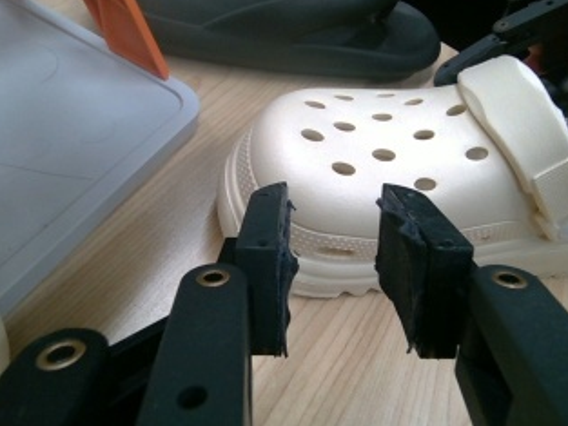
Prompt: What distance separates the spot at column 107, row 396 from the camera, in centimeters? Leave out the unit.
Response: 6.0

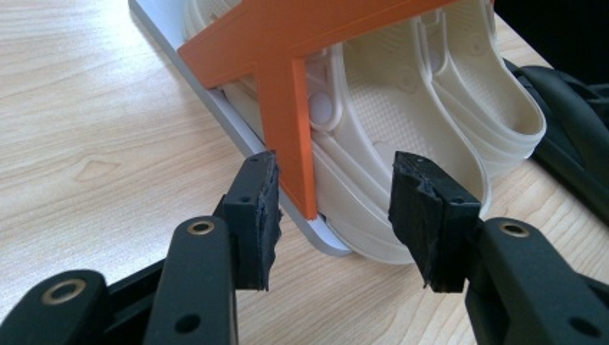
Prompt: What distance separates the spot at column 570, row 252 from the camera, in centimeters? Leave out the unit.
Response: 26.7

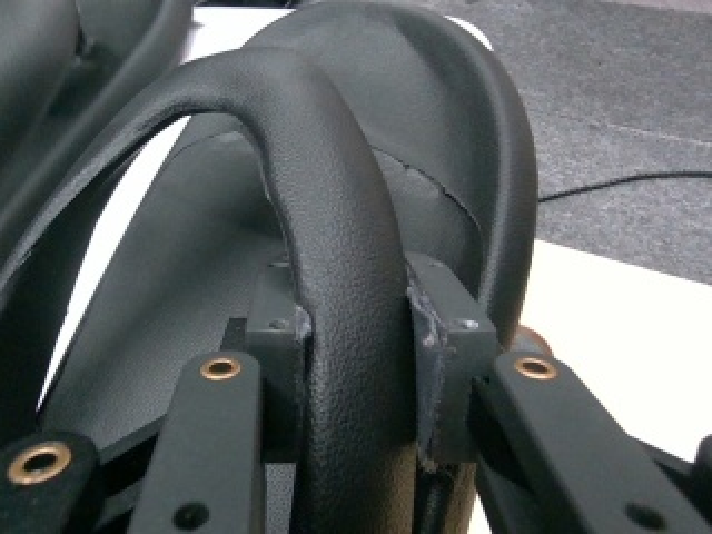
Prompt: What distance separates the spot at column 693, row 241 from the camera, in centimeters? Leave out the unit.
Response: 98.9

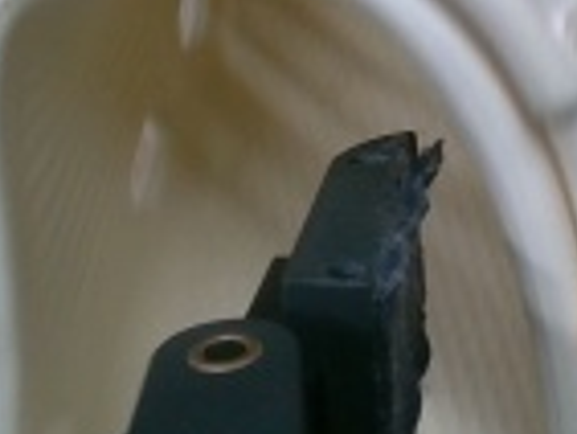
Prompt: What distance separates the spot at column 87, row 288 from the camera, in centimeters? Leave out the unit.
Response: 15.5

